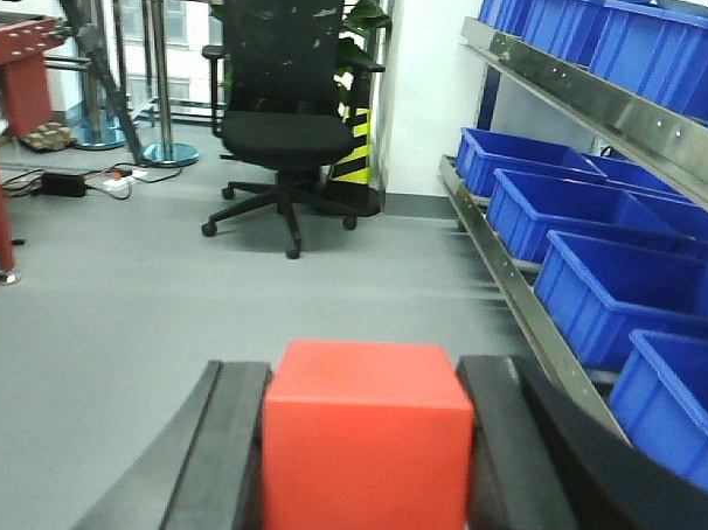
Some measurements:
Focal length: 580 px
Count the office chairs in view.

There is one office chair.

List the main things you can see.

Red-orange block, gripper fingers, black office chair, blue bins, metal shelving, cables, green plant, metal poles

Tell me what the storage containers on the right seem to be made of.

They seem to be made of plastic.

From the camera's point of view, how much farther is pixel [333, 160] than the spot at pixel [368, 447]?

About 2.00 m.

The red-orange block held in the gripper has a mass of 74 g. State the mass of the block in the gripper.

The block in the gripper has a mass of 74 g.

